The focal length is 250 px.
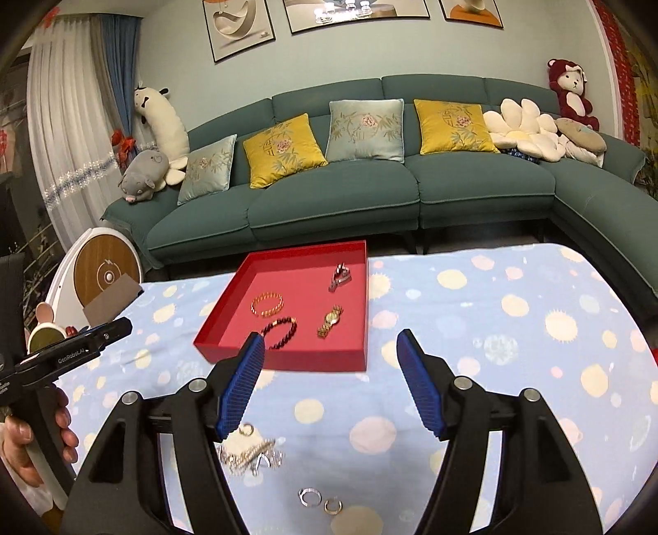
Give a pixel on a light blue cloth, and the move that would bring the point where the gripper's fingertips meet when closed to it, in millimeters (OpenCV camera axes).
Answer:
(494, 329), offset (224, 49, 157)

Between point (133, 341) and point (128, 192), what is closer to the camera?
point (133, 341)

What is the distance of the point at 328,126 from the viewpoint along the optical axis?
130.5 centimetres

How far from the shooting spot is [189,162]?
1.401 meters

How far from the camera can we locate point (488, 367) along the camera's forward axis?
0.803ft

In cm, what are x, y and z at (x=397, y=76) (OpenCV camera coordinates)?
(41.7, -117.4, 119.4)

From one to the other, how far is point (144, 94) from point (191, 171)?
0.990m

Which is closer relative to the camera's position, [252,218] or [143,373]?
[143,373]

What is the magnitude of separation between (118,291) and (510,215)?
4.788 ft

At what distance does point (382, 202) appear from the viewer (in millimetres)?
915

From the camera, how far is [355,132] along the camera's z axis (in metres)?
1.166

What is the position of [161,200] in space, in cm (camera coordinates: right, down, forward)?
(-104.6, -41.6, 128.7)

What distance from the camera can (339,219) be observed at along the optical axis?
3.147 feet

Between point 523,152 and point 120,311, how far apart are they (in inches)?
68.00

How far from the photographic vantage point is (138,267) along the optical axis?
1.150 meters

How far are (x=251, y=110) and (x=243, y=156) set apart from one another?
0.345m

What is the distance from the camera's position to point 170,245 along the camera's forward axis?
44.15 inches

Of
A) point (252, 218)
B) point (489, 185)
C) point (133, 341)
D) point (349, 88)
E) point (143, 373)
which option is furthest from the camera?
point (349, 88)
